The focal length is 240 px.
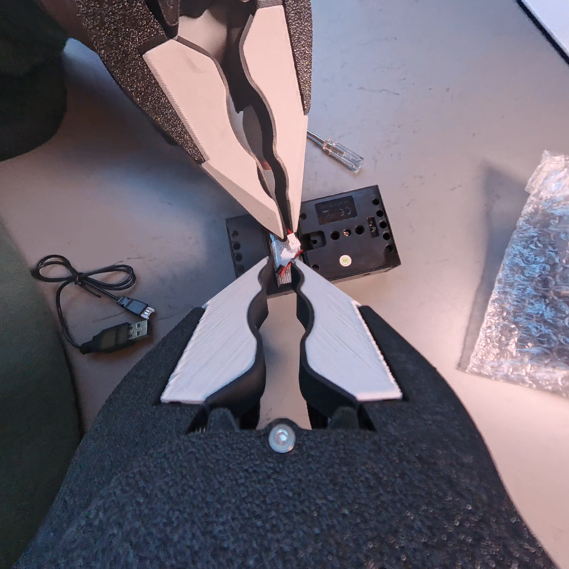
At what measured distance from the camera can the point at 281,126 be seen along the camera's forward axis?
12.2 centimetres

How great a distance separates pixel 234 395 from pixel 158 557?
0.105ft

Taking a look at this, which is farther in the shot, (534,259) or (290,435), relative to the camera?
(534,259)

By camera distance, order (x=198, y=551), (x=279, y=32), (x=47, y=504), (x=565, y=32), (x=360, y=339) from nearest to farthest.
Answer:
(x=198, y=551), (x=360, y=339), (x=279, y=32), (x=47, y=504), (x=565, y=32)

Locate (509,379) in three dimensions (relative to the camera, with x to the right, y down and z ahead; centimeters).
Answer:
(14.4, 6.0, 15.3)

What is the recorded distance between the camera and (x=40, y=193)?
193 mm

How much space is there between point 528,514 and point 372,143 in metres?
0.271

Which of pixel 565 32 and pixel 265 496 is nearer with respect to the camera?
pixel 265 496

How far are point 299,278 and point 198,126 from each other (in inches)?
3.22

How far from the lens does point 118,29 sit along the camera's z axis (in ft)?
0.280

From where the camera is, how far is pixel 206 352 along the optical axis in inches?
2.99

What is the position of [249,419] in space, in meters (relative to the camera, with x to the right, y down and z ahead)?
(-0.024, 0.093, 0.164)

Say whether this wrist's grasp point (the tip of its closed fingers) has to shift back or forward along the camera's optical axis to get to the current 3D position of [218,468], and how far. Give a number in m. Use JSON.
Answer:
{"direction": "back", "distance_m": 0.106}

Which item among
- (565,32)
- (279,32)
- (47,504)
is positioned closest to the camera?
(279,32)

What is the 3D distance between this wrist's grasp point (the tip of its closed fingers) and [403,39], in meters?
0.217

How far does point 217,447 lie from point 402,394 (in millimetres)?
48

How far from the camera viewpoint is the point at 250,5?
101mm

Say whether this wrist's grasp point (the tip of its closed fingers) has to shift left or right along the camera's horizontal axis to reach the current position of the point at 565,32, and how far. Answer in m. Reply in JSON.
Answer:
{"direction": "right", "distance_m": 0.221}

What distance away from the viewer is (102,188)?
0.192 meters

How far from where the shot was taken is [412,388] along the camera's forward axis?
0.217 ft

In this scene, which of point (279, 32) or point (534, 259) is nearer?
point (279, 32)

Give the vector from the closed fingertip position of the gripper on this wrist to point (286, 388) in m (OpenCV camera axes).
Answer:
(0.001, 0.087, 0.014)

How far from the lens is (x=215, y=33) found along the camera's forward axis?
0.363 feet

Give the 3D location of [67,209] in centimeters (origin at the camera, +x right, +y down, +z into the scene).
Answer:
(-17.3, -6.0, 19.1)

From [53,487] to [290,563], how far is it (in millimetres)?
201

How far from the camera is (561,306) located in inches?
5.56
